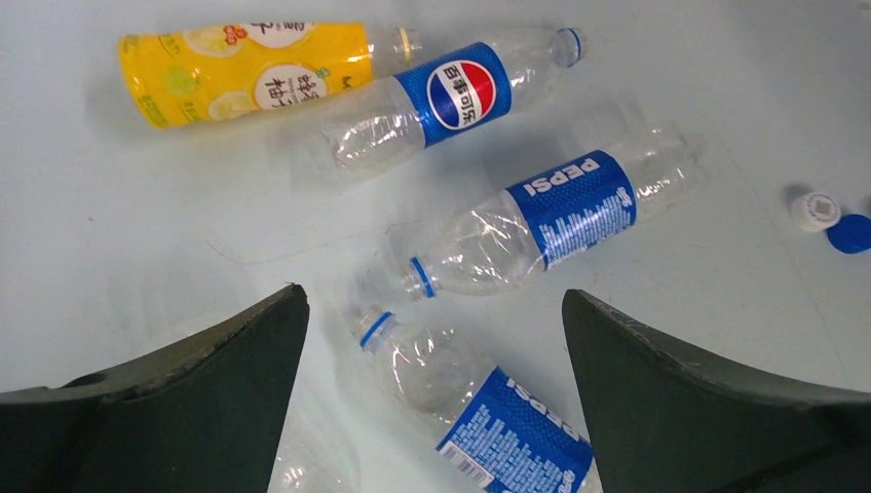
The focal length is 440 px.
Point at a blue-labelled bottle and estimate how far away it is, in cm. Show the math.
Position in the image: (612, 189)
Endpoints: (534, 176), (574, 253)
Span in pixels = √((574 − 534)² + (253 − 176)²) = 87 px
Actual span ≈ 5.9 cm
Distance = focal length × actual span ÷ span in pixels = 440 × 5.9 ÷ 87 = 29.8 cm
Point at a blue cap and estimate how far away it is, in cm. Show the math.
Position in the image: (847, 235)
Endpoints: (848, 215), (848, 253)
Span in pixels = 253 − 215 = 38 px
Actual span ≈ 3.0 cm
Distance = focal length × actual span ÷ span in pixels = 440 × 3.0 ÷ 38 = 34.7 cm
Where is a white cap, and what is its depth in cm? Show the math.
Position in the image: (815, 210)
Endpoints: (808, 193), (822, 229)
Span in pixels = √((822 − 808)² + (229 − 193)²) = 39 px
Actual span ≈ 3.0 cm
Distance = focal length × actual span ÷ span in pixels = 440 × 3.0 ÷ 39 = 33.8 cm
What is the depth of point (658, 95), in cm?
38.0
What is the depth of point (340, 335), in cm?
31.8
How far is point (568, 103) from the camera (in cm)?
37.6
